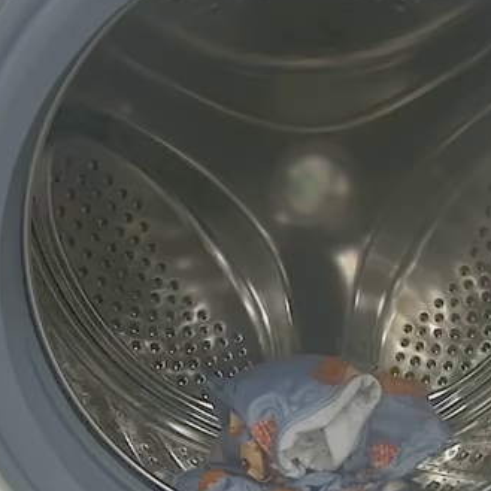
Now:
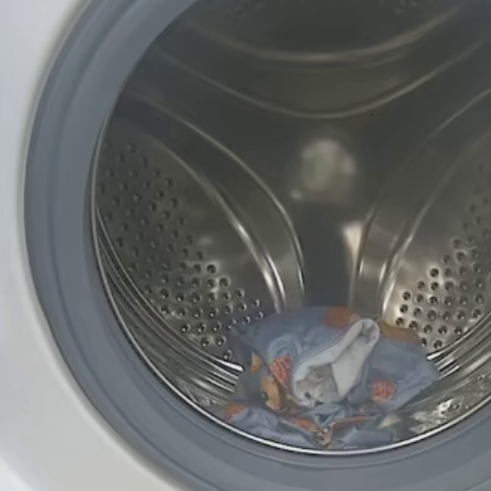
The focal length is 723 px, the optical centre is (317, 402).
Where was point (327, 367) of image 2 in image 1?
[319, 432]
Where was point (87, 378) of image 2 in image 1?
[15, 474]
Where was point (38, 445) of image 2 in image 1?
out of view
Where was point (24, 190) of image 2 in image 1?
out of view
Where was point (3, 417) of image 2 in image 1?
out of view
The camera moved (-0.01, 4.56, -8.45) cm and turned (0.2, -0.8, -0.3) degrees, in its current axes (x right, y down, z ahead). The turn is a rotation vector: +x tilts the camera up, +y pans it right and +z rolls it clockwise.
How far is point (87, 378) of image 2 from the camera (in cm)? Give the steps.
Match in image 1: (15, 474)
Lens distortion: small
Corrected for the turn = (15, 474) rotated by (-0.2, 0.8, 0.3) degrees = (26, 475)
Disparity in y = 475 - 378 = 97 px
Pixels from centre = 475 - 402 = 73 px
Depth = (focal length * move down - pixels from centre * move ahead) / disparity = (723 * 4.56 - 73 * (-8.45)) / 97 = (3296.88 - (-616.85)) / 97 = 3913.73 / 97 = 40.3 cm
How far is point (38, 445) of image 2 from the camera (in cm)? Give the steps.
Match in image 1: out of view, so can't triangulate
Depth ≈ 42.2 cm
